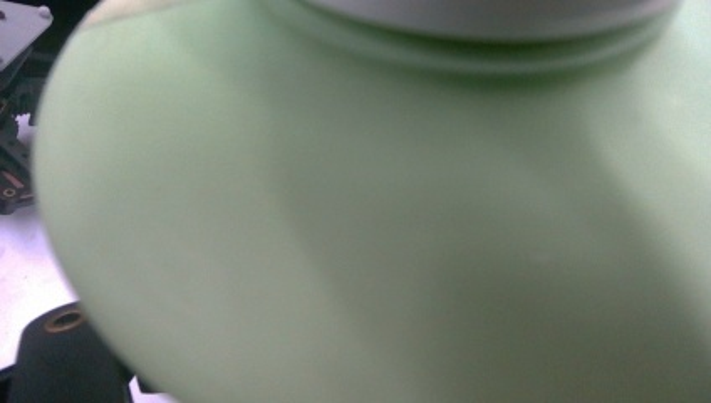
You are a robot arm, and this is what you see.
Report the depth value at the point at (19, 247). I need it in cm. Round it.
26 centimetres from the camera.
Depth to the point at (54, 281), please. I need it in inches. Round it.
I'd say 10 inches.
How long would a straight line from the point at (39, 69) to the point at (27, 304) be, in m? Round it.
Somewhere around 0.16 metres.
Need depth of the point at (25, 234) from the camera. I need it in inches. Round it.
Depth: 10 inches.
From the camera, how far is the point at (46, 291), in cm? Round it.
Estimated at 24 centimetres.
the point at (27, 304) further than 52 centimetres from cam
no
